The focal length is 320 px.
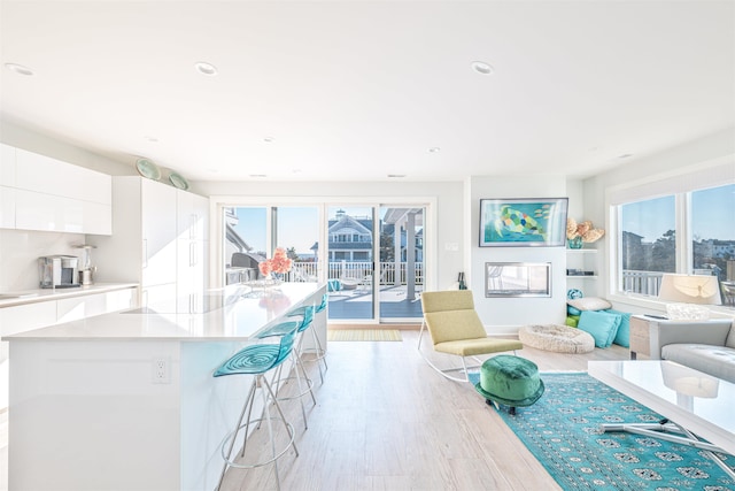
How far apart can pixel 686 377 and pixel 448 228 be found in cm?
353

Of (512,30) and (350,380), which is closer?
(512,30)

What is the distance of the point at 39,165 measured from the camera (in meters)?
2.93

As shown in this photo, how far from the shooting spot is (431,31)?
174 cm

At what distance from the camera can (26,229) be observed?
2875mm

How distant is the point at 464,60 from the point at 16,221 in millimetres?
3826

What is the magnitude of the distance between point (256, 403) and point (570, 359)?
11.8 feet

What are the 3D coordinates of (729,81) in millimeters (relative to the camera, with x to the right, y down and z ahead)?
(2534, -1149, 2238)

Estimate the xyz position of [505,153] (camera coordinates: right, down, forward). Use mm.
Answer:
(1685, -1119, 3896)

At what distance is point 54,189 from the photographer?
308 cm

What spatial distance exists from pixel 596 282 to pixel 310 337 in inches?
182

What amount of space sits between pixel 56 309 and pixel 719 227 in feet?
21.7

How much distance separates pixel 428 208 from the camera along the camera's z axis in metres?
5.50

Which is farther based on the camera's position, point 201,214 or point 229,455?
point 201,214

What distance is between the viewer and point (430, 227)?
18.0 feet

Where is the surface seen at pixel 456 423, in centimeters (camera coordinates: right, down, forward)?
(67, 135, 242)

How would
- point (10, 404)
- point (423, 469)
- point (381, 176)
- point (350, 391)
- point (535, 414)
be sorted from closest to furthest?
point (10, 404), point (423, 469), point (535, 414), point (350, 391), point (381, 176)

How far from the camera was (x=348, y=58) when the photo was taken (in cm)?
198

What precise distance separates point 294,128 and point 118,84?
4.38ft

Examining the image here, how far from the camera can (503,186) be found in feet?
16.5

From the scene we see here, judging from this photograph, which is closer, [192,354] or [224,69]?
[192,354]

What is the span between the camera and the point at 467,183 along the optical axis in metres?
5.16

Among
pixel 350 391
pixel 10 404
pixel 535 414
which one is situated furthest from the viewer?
pixel 350 391
